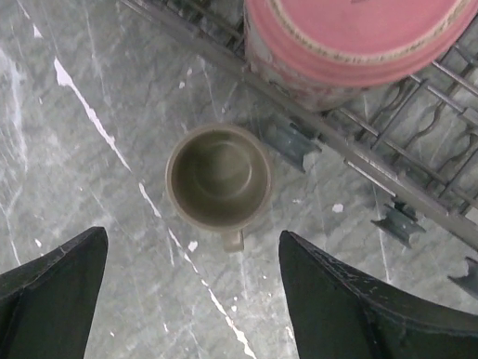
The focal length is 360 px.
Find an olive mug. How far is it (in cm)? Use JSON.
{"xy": [219, 178], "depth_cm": 26.9}
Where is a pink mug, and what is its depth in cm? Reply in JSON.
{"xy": [363, 19], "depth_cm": 12.9}
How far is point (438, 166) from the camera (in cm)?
25.2
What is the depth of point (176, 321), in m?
0.30
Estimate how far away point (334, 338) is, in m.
0.10
